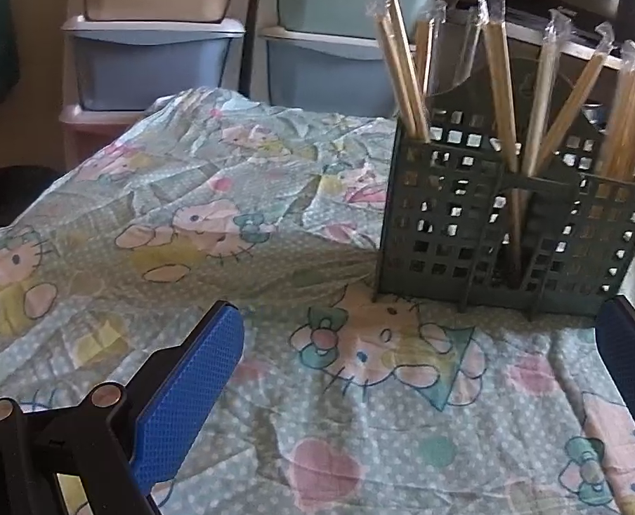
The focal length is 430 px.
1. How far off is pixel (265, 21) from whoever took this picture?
0.690 m
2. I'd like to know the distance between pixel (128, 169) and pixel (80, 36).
0.383 m
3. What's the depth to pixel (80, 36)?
0.581 m
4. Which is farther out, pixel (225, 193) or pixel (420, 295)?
pixel (225, 193)
